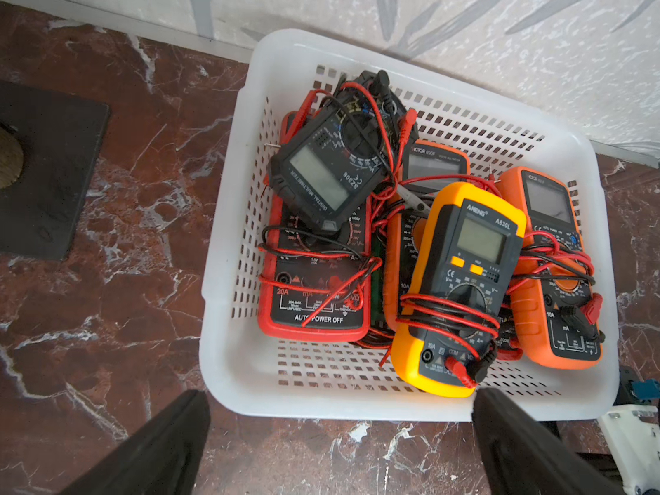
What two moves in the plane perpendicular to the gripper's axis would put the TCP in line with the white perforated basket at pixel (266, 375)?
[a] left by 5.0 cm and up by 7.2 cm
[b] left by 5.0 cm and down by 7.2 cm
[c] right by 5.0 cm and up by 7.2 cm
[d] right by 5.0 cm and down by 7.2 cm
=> b
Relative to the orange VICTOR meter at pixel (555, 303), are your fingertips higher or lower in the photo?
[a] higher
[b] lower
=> b
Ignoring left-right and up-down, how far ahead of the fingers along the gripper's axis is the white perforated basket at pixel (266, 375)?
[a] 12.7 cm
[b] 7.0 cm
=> b
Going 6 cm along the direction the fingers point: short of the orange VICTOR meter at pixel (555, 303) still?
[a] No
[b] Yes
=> b
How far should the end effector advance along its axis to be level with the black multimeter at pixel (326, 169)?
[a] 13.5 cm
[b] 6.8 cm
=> a
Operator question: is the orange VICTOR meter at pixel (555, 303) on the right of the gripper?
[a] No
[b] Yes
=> b
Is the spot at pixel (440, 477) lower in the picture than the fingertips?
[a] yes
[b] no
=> a
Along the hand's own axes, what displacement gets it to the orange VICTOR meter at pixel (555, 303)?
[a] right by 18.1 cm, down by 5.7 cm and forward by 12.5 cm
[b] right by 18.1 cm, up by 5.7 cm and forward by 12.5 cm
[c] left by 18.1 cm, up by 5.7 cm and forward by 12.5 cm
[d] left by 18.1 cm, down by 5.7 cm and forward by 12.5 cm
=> a
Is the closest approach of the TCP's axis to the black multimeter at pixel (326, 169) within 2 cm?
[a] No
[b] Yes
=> a
